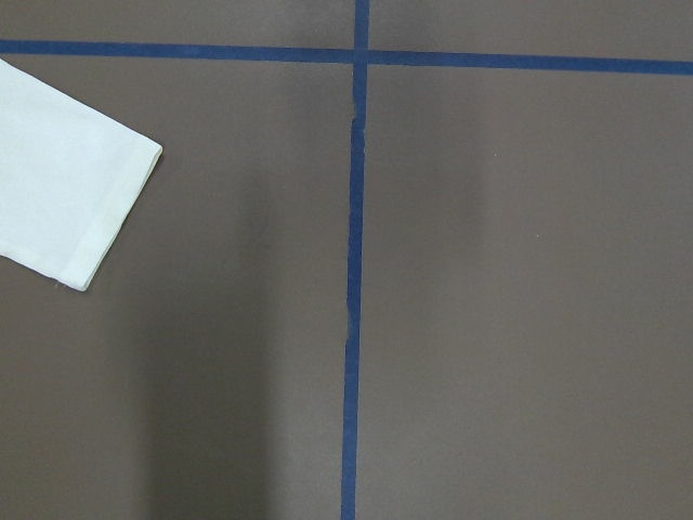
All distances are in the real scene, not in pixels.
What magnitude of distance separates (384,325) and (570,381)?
0.137m

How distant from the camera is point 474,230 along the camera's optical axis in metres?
0.355

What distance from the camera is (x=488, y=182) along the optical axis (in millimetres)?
356

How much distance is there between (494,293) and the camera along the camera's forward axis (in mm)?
354

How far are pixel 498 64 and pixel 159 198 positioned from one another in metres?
0.259

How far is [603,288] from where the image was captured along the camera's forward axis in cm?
35.6

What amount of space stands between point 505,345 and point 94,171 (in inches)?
12.33

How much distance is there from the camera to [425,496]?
1.151ft

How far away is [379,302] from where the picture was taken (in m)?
0.353

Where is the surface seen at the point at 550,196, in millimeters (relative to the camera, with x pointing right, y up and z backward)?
(144, 44, -357)

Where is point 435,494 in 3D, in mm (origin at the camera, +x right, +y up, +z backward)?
(62, -166, -351)

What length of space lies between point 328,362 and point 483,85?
0.226m

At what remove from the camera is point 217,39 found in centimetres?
35.5

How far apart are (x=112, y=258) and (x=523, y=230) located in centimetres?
29.0

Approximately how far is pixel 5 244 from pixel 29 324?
5.8cm

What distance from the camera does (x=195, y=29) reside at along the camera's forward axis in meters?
0.355

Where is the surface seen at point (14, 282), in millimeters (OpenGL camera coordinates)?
(-233, -17, -349)

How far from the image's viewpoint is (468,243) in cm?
35.5
